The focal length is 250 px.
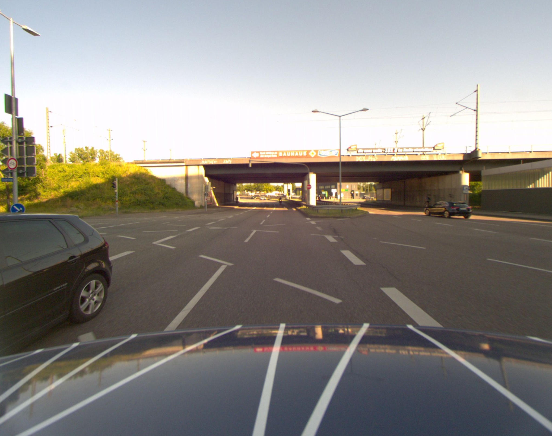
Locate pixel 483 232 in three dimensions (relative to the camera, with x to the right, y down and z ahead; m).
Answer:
(10.38, 0.69, 12.11)

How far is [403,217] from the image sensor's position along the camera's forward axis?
21641 millimetres

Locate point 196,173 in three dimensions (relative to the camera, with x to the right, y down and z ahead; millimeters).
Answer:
(-11299, -6471, 35419)

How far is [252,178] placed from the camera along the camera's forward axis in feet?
157

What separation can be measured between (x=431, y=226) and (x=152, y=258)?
46.7 ft

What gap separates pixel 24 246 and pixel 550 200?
3291 centimetres

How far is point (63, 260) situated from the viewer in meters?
3.14

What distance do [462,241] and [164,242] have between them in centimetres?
1145

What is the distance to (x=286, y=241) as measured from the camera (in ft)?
31.6

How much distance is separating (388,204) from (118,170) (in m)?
46.4

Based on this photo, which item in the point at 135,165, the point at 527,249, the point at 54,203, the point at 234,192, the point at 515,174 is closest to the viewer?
the point at 527,249

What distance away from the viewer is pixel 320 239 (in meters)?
9.88

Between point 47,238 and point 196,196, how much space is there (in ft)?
112

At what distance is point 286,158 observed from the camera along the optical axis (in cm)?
3307

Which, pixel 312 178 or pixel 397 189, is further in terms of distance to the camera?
pixel 397 189

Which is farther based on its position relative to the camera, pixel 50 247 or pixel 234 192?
pixel 234 192

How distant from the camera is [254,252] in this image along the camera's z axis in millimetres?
7797

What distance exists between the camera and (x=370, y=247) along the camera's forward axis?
8.18 m

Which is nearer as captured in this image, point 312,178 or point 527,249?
point 527,249

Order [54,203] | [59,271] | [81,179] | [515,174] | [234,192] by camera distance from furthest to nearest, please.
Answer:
1. [234,192]
2. [81,179]
3. [54,203]
4. [515,174]
5. [59,271]

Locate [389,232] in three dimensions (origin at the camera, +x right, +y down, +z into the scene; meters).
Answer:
(5.39, 0.68, 11.60)

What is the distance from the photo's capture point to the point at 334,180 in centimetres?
5253

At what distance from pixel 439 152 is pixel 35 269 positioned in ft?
121
